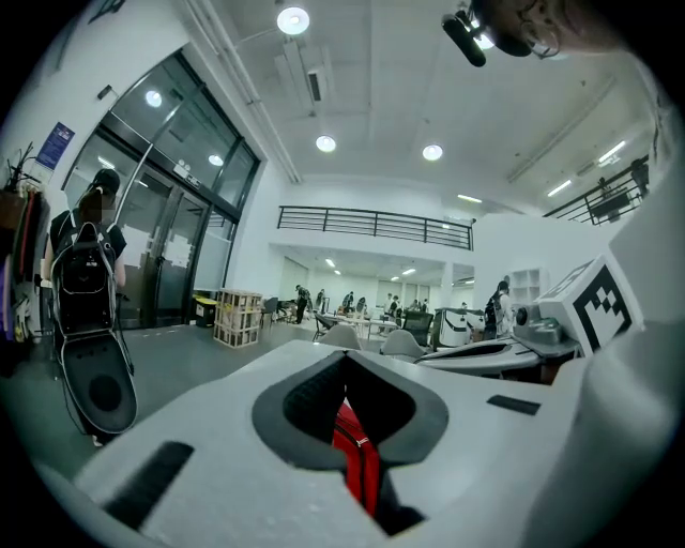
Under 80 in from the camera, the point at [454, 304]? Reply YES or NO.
NO
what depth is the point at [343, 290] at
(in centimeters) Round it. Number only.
520
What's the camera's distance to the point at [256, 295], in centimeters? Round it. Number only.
258
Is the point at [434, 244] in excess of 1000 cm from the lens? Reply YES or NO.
NO
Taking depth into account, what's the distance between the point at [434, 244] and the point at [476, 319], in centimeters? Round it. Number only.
231
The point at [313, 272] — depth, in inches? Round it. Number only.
214
